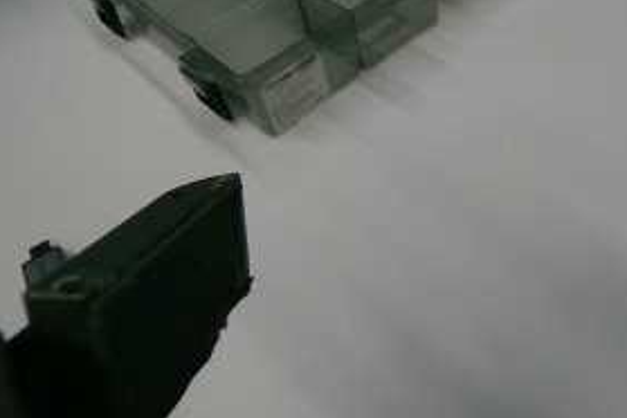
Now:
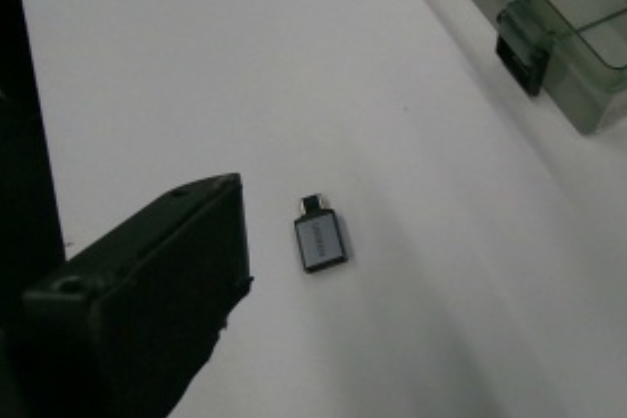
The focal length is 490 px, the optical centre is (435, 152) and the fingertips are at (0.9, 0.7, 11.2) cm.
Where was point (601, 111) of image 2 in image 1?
[266, 112]
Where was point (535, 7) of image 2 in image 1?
[197, 55]
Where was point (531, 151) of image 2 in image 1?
[232, 160]
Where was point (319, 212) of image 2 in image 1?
[47, 252]
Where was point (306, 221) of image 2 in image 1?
[32, 261]
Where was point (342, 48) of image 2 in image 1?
[75, 132]
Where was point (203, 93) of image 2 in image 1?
out of view
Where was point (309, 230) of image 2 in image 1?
[34, 267]
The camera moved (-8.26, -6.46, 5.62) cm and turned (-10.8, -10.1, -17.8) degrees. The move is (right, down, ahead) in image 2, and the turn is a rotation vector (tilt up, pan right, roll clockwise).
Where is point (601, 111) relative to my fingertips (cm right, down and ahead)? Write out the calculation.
Same point in image 1: (266, 112)
Lens distortion: small
With the camera's turn undone = (266, 112) rotated by (10.8, 10.1, 17.8) degrees = (386, -16)
Shift in x = 386 - 601 = -215 px
Pixels from centre = 386 - 435 = -49 px
Depth = (focal length * move right - pixels from centre * move ahead) / shift = (490 * (-8.26) - (-49) * 5.62) / (-215) = (-4047.4 - (-275.38)) / (-215) = -3772.02 / (-215) = 17.5 cm
Right of the camera = (x - centre x) * depth / focal length = (601 - 435) * 17.5 / 490 = 5.9 cm
Down from the camera = (y - centre y) * depth / focal length = (111 - 152) * 17.5 / 490 = -1.5 cm
Offset = (right, down, depth) - fingertips = (5.9, -1.5, 17.5) - (0.9, 0.7, 11.2) = (5.0, -2.2, 6.3) cm
Between the fingers? no
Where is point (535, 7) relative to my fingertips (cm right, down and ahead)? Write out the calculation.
Same point in image 1: (197, 55)
Lens distortion: small
With the camera's turn undone = (197, 55) rotated by (10.8, 10.1, 17.8) degrees = (337, -92)
Shift in x = 337 - 535 = -198 px
Pixels from centre = 337 - 435 = -98 px
Depth = (focal length * move right - pixels from centre * move ahead) / shift = (490 * (-8.26) - (-98) * 5.62) / (-198) = (-4047.4 - (-550.76)) / (-198) = -3496.64 / (-198) = 17.7 cm
Right of the camera = (x - centre x) * depth / focal length = (535 - 435) * 17.7 / 490 = 3.6 cm
Down from the camera = (y - centre y) * depth / focal length = (7 - 152) * 17.7 / 490 = -5.2 cm
Offset = (right, down, depth) - fingertips = (3.6, -5.2, 17.7) - (0.9, 0.7, 11.2) = (2.7, -5.9, 6.5) cm
Between the fingers? no
